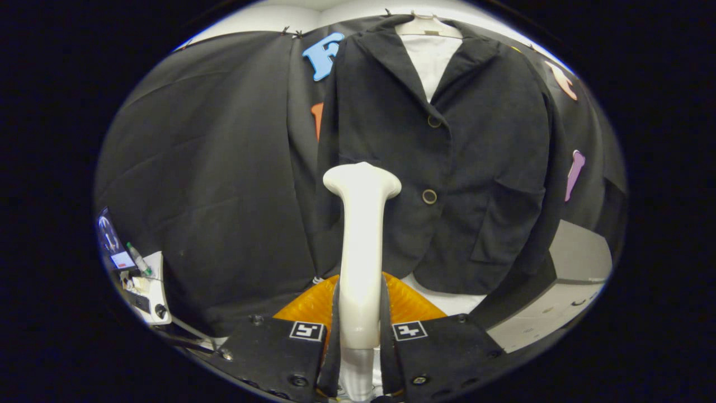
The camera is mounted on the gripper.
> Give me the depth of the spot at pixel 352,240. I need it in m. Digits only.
0.124
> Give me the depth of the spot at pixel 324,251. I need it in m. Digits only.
0.982
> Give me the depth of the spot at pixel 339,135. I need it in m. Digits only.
0.265
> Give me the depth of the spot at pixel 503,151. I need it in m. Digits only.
0.154
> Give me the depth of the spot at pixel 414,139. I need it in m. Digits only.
0.195
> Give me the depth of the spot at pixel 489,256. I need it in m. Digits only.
0.194
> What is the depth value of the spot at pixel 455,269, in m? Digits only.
0.218
